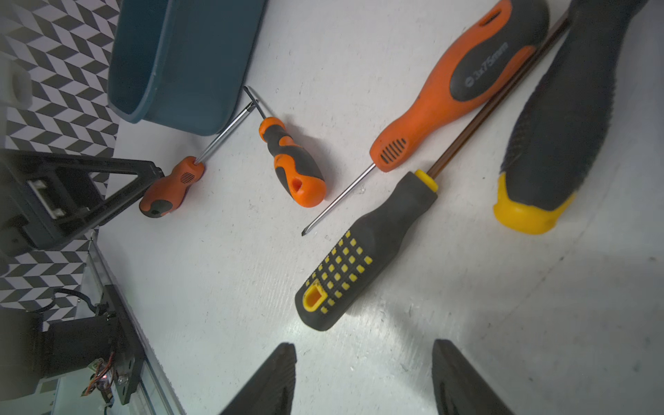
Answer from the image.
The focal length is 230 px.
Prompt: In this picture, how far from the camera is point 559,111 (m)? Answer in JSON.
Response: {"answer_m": 0.076}

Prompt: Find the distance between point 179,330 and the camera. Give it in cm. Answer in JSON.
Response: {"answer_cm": 24.6}

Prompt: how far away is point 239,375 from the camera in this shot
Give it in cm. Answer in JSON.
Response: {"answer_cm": 18.6}

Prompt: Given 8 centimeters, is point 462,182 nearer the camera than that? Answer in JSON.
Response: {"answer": false}

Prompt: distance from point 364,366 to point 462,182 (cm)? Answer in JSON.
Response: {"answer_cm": 10.4}

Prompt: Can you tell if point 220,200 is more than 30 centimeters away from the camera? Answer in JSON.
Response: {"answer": false}

